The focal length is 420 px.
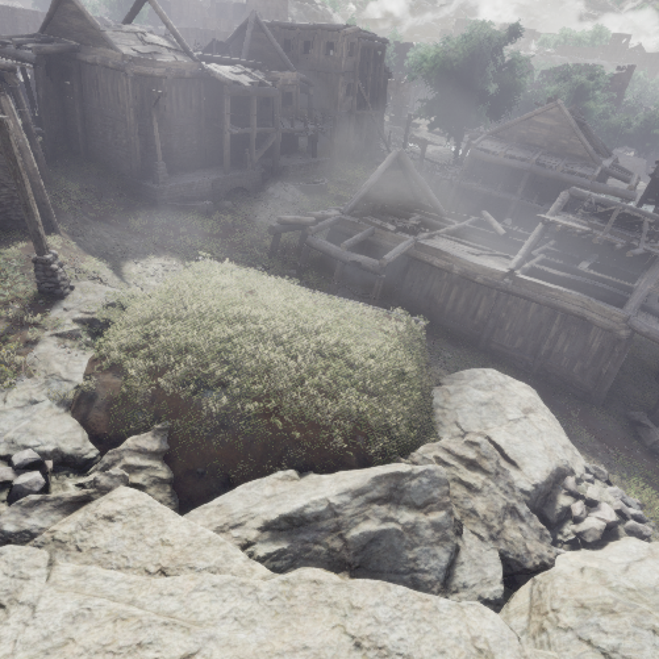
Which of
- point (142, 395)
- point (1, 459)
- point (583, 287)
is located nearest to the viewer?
point (1, 459)

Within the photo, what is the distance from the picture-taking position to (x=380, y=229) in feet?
70.1

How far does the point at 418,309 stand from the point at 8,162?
16.5 metres

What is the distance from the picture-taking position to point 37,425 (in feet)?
28.7

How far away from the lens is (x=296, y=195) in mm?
31272

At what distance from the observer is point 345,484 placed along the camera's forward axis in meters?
8.35

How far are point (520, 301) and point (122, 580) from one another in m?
17.2

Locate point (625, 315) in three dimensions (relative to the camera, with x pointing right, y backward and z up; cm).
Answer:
(1093, -1593, 48)

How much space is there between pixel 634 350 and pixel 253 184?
2488 cm

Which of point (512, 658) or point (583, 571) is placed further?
point (583, 571)

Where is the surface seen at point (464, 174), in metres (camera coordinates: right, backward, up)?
(11.03, -35.78, 12.55)

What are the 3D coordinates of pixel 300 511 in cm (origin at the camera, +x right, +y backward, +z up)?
(-56, -782, -349)

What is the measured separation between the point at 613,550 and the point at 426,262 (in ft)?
43.5

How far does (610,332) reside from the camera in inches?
641

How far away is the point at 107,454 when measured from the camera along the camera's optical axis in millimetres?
8722

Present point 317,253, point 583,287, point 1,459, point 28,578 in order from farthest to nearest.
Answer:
point 317,253, point 583,287, point 1,459, point 28,578

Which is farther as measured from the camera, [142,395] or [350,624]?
[142,395]

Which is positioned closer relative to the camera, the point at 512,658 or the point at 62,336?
the point at 512,658

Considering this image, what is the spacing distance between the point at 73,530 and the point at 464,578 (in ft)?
24.9

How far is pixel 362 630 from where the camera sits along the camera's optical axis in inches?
209

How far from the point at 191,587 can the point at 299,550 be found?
226 cm

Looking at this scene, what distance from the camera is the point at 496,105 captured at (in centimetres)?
4427

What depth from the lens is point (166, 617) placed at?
5420mm
